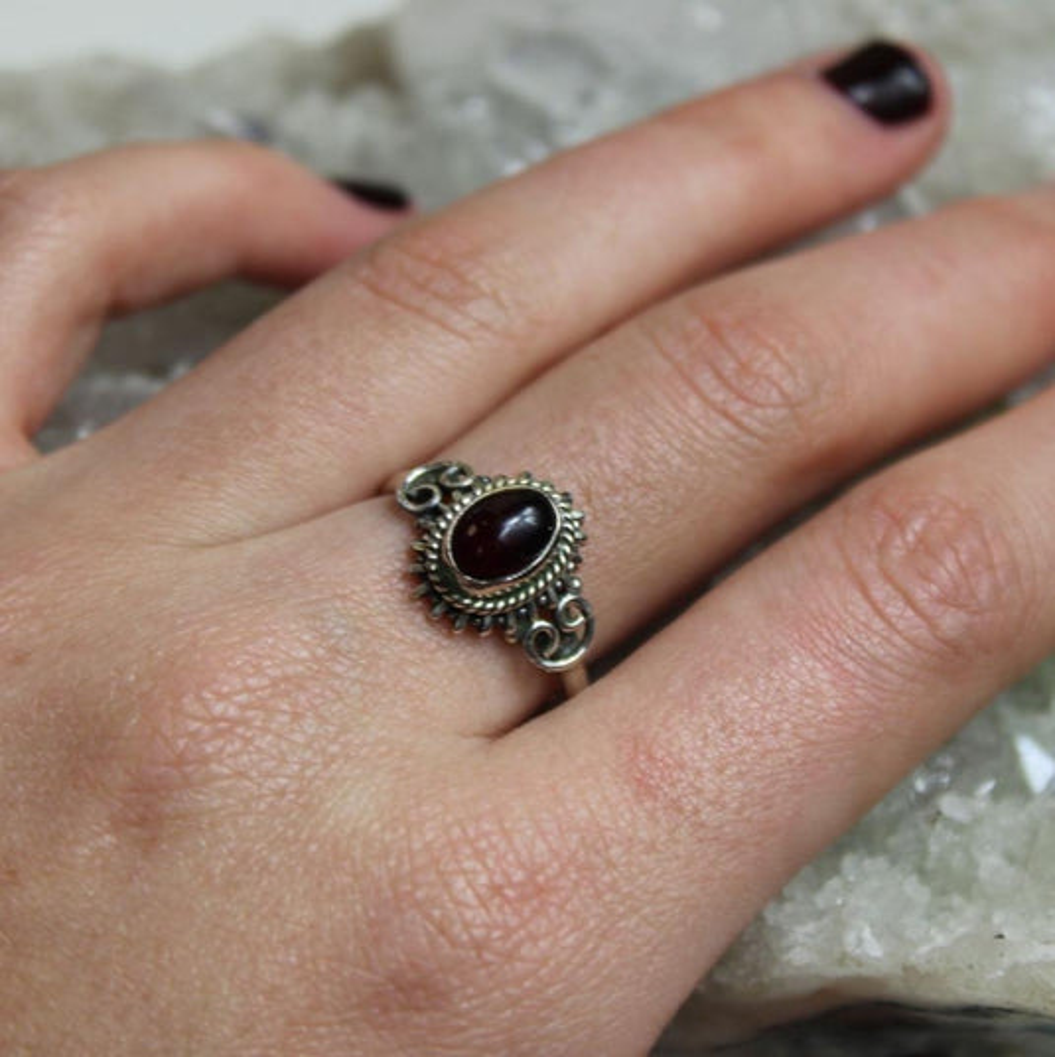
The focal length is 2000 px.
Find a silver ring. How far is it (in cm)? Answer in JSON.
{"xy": [501, 561], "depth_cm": 13.9}
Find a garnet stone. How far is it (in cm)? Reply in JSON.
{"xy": [503, 535], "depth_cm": 13.8}
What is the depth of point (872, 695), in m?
0.140
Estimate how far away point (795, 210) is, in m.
0.175
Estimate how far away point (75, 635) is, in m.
0.140
